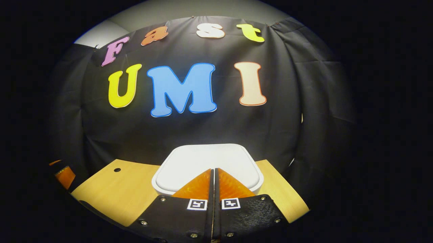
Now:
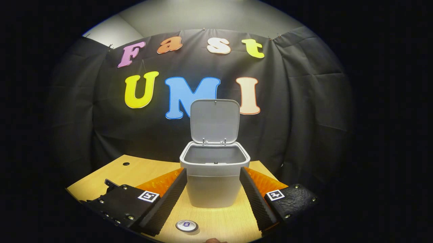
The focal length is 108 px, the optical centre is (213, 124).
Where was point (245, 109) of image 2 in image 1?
[248, 99]
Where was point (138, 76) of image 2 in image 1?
[121, 71]
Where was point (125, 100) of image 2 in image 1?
[109, 99]
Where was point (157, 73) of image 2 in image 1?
[139, 65]
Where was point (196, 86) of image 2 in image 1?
[185, 74]
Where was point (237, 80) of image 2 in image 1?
[236, 65]
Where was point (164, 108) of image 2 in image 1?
[149, 104]
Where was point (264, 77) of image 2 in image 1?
[267, 62]
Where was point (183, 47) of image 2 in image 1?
[169, 35]
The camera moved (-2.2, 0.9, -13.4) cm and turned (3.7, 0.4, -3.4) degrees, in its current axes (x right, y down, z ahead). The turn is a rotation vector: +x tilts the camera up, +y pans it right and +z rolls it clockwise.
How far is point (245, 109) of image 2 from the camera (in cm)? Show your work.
Same point in image 1: (248, 99)
Lens distortion: too large to triangulate
Depth by eye ≈ 67.4 cm
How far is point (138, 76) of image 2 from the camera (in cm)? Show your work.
Same point in image 1: (121, 71)
Lens distortion: too large to triangulate
Depth by eye ≈ 56.7 cm
